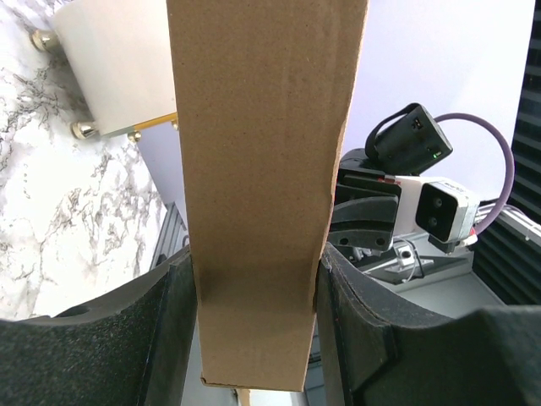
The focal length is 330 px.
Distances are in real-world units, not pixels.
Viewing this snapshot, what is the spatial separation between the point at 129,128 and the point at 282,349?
1.405 ft

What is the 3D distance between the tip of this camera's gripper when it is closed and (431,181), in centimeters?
20.2

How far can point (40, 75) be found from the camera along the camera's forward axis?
43.9 centimetres

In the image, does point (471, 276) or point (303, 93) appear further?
point (471, 276)

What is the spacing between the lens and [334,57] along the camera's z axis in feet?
0.291

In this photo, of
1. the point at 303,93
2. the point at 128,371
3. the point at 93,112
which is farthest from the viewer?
the point at 93,112

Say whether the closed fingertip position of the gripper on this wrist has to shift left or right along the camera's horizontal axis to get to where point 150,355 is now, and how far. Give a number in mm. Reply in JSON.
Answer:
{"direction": "left", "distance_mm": 25}

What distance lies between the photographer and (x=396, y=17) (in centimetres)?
71.0

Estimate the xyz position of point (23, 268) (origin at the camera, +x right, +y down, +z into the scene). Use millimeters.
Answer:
(-248, 60, 325)

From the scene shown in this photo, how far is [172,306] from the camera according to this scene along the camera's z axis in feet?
0.333

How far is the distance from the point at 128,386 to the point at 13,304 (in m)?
0.315

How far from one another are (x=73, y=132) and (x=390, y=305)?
0.537 metres

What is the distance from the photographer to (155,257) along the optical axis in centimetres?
67.3

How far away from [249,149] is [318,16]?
0.132ft

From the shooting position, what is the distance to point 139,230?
2.075ft

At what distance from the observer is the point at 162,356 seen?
0.093m

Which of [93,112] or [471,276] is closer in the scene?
[93,112]

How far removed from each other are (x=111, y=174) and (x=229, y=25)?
556 mm

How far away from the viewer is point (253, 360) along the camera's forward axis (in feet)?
0.492

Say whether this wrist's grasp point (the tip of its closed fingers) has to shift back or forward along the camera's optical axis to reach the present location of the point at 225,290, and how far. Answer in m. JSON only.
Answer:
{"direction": "back", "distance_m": 0.019}

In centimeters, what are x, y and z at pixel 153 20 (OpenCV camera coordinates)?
(-15.7, -24.3, 42.8)

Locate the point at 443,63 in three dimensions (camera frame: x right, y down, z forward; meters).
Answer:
(0.399, -0.339, 0.771)

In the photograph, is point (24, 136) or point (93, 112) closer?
point (24, 136)

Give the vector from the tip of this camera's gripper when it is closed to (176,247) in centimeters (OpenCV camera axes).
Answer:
(-23.0, 7.9, 65.8)

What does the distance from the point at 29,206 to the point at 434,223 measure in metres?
0.408

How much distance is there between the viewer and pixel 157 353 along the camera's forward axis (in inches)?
3.50

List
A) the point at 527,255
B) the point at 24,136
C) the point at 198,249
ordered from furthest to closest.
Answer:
the point at 527,255 > the point at 24,136 > the point at 198,249
